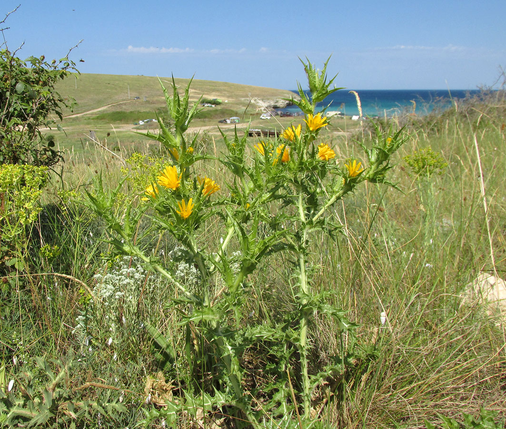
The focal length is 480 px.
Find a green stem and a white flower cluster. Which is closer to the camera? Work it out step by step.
Green stem: pixel (305, 312), depth ≈ 89.1 cm
White flower cluster: pixel (119, 281), depth ≈ 99.3 cm
Comparison: 89.1 < 99.3
Answer: green stem
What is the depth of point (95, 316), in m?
0.99
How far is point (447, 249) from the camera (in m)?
1.06
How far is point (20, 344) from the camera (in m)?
0.96
